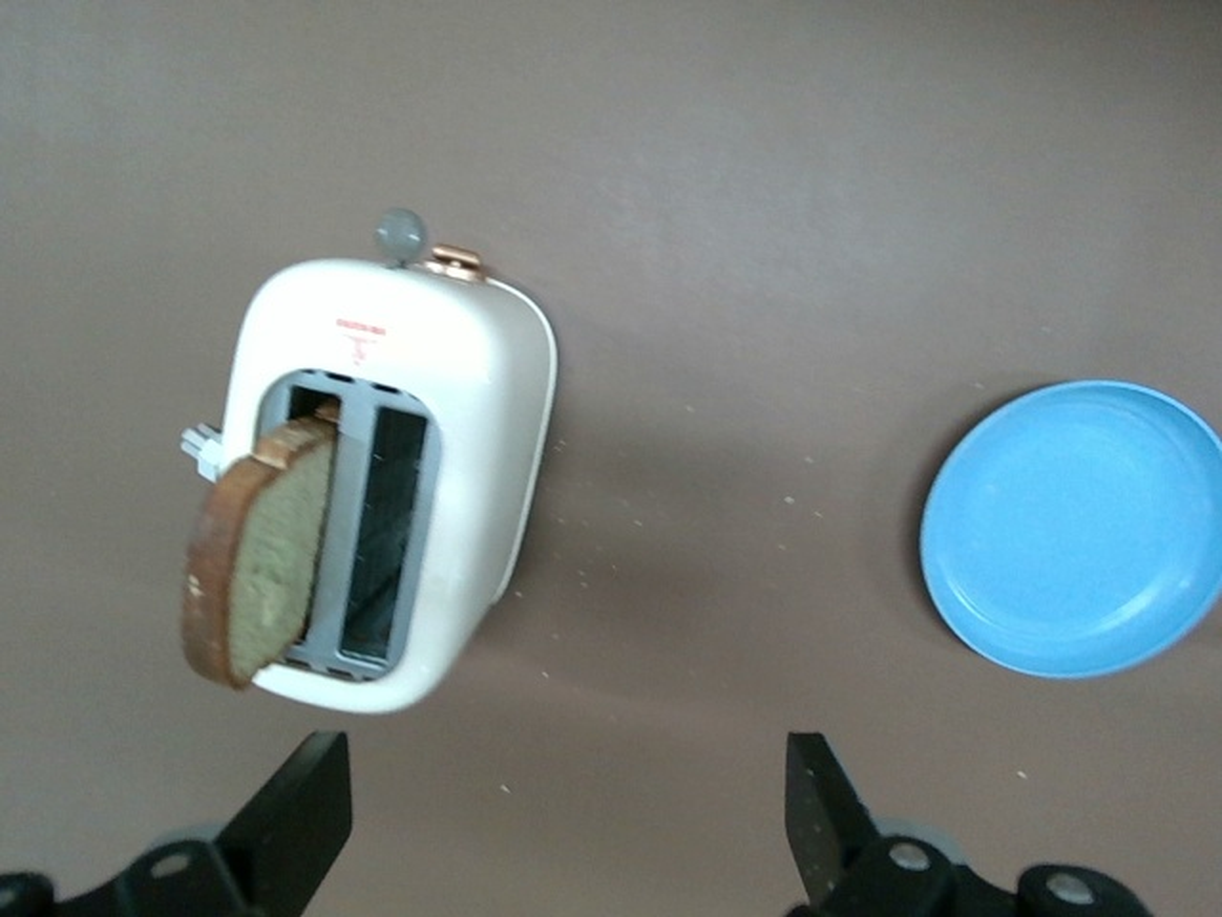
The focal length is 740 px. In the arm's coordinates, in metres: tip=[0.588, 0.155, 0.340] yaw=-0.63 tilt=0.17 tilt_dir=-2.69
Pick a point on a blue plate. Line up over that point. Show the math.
Blue plate: at (1072, 530)
Where the gripper would land: (642, 438)
Error right in the picture ≈ 0.284 m
Error up in the picture ≈ -0.062 m
Picture right, in the arm's axes = (cos(yaw), sin(yaw)) = (cos(-0.63), sin(-0.63)) = (0.808, -0.589)
Picture up, in the arm's axes = (-sin(yaw), cos(yaw)) = (0.589, 0.808)
Move = error right × picture right + error up × picture up = 0.284 × (0.808, -0.589) + (-0.062) × (0.589, 0.808) = (0.193, -0.217) m
Goal = tip + move = (0.588, 0.155) + (0.193, -0.217) = (0.781, -0.062) m
Length of the move = √(0.193² + (-0.217)²) = 0.290 m
Lined up to begin with (within 0.02 m)? 0.290 ≥ 0.02, so no
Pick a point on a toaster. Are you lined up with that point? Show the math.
Toaster: at (434, 354)
Where the gripper would land: (642, 438)
Error right in the picture ≈ -0.085 m
Error up in the picture ≈ 0.072 m
Picture right, in the arm's axes = (cos(yaw), sin(yaw)) = (cos(-0.63), sin(-0.63)) = (0.808, -0.589)
Picture up, in the arm's axes = (-sin(yaw), cos(yaw)) = (0.589, 0.808)
Move = error right × picture right + error up × picture up = -0.085 × (0.808, -0.589) + 0.072 × (0.589, 0.808) = (-0.026, 0.108) m
Goal = tip + move = (0.588, 0.155) + (-0.026, 0.108) = (0.562, 0.263) m
Length of the move = √((-0.026)² + 0.108²) = 0.111 m
Lined up (within 0.02 m)? 0.111 ≥ 0.02, so no
